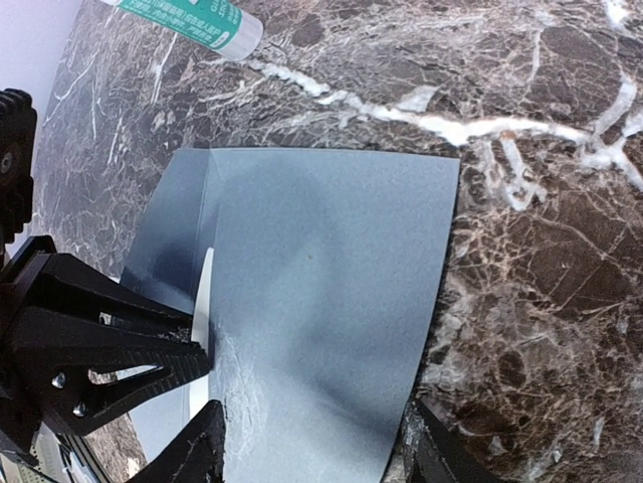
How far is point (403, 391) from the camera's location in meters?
0.10

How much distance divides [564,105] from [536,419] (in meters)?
0.09

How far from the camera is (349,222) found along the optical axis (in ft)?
0.35

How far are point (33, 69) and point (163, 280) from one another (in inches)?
23.94

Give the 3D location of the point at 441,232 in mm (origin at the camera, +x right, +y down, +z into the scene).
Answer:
(36, -3, 92)

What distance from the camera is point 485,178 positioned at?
3.38 inches

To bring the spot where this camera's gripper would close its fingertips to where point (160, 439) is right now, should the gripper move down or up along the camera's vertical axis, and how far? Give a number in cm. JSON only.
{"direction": "down", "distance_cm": 6.9}

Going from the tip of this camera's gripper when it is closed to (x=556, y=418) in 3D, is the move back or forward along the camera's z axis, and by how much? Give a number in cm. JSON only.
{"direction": "back", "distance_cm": 2.4}

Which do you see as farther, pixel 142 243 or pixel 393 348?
pixel 142 243

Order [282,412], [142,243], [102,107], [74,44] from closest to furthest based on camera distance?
1. [282,412]
2. [142,243]
3. [102,107]
4. [74,44]

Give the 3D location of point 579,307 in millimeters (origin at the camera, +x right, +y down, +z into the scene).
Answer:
(69, 17, 70)

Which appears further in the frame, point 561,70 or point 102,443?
point 102,443

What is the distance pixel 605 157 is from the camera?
66mm

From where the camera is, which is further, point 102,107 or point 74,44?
point 74,44

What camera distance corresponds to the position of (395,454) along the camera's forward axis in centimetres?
9.6

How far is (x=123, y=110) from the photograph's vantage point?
0.727 ft

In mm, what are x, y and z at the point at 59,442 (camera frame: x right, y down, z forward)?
(-372, 294, 354)

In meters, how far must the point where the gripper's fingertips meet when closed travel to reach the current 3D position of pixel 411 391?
0.03

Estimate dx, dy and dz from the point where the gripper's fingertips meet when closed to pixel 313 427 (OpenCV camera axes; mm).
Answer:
(0, 14, 17)

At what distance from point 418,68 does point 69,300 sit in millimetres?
160

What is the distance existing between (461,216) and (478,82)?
0.04 m

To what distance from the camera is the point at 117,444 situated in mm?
226

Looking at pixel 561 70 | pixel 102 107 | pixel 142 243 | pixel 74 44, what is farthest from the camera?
pixel 74 44

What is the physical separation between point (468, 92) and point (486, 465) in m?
0.11

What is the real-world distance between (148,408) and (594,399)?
22.2 centimetres

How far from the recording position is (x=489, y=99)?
8.5cm

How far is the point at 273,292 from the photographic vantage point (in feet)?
0.41
